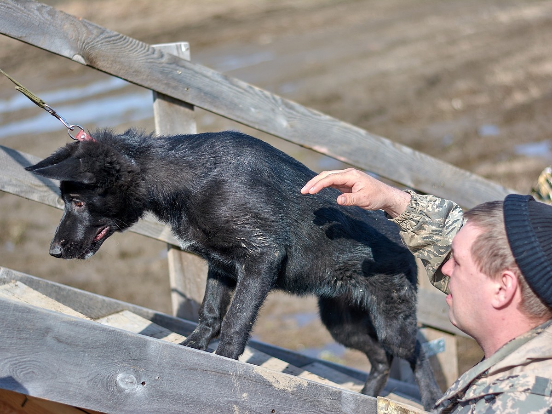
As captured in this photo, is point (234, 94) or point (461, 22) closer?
point (234, 94)

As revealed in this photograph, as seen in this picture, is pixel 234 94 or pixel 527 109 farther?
pixel 527 109

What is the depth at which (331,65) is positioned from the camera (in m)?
14.2

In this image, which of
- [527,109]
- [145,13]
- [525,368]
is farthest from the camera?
[145,13]

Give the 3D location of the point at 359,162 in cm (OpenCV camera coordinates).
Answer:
(55, -29, 383)

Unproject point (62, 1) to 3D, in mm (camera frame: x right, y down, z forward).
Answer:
(-7817, -7530, 21281)

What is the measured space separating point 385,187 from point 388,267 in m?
0.96

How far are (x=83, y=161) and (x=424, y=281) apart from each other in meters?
2.67

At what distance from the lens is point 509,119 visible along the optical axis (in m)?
10.6

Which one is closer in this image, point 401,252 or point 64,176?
point 64,176

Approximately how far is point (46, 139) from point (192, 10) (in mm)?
12071

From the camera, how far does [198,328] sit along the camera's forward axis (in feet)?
10.7

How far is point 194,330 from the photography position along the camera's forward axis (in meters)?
3.44

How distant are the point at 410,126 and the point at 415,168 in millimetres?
6931

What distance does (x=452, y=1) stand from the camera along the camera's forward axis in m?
20.6

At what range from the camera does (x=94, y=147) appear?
9.88 ft

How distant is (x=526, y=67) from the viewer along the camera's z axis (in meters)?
13.1

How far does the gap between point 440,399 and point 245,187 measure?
4.49ft

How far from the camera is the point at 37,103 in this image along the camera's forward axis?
2.97 m

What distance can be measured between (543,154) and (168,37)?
1153 cm

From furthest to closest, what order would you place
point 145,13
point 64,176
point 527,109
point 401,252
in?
1. point 145,13
2. point 527,109
3. point 401,252
4. point 64,176

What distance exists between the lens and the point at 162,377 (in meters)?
2.11

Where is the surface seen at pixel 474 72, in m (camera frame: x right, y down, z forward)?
(4.44, -3.01, 12.99)
